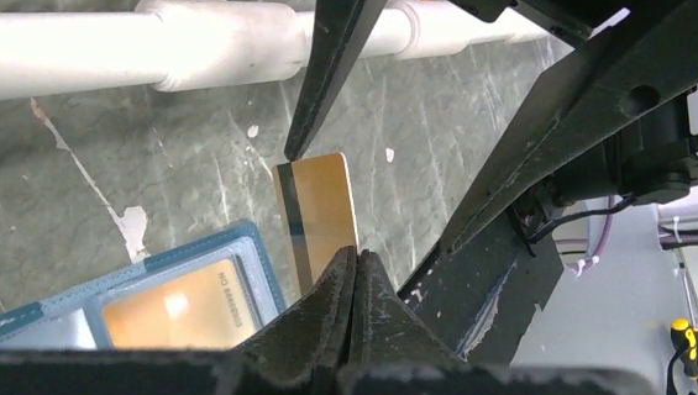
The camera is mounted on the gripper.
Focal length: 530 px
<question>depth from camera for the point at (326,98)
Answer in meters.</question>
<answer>0.161 m.</answer>
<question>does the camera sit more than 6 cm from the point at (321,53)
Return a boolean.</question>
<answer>True</answer>
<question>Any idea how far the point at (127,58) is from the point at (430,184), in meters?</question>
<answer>0.243 m.</answer>
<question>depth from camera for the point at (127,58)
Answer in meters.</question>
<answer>0.184 m.</answer>
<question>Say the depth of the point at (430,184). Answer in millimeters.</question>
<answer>384 mm.</answer>
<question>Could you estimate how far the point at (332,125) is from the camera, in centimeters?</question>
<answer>32.4 cm.</answer>
